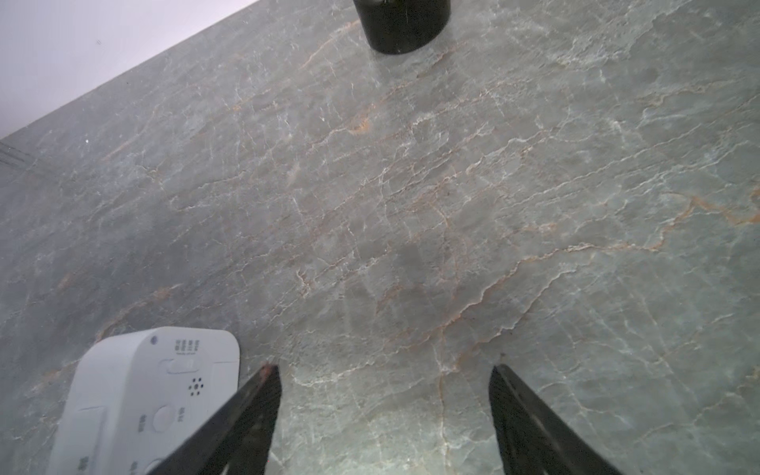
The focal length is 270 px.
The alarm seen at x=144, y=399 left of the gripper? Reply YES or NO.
YES
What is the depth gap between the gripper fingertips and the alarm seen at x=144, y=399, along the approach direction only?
About 2.4cm
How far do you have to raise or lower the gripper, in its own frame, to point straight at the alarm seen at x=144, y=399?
Down 4.8cm
